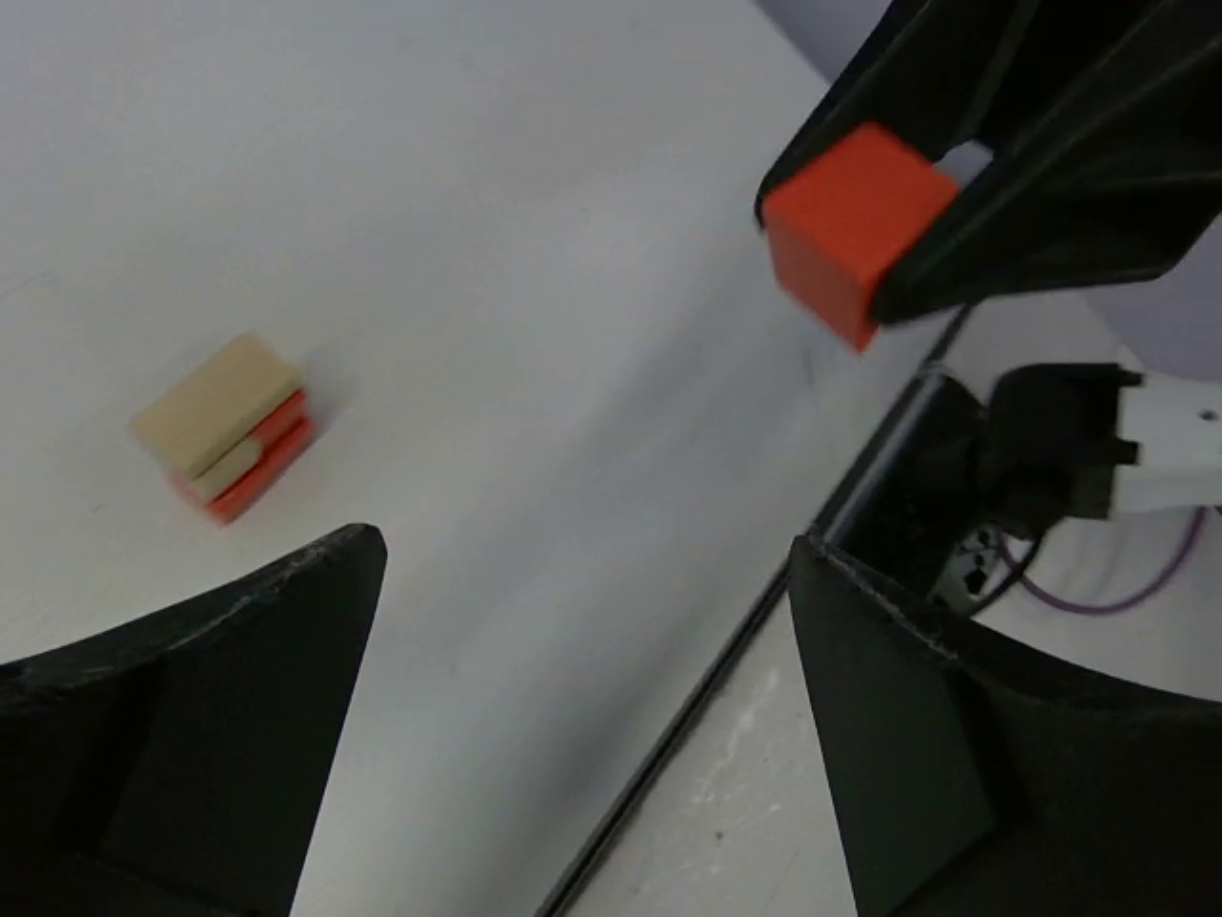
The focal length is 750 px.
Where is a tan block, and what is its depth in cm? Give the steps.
Position in the image: (205, 415)
Edges: (157, 455), (276, 356)
Apparent span = √((276 − 157)² + (455 − 356)²) = 155 px
Real span ≈ 6.0 cm
Depth = focal length × real span ÷ apparent span = 750 × 6.0 ÷ 155 = 29.0 cm
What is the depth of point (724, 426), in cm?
48.4
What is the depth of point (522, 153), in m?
0.48
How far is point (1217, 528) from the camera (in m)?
0.66
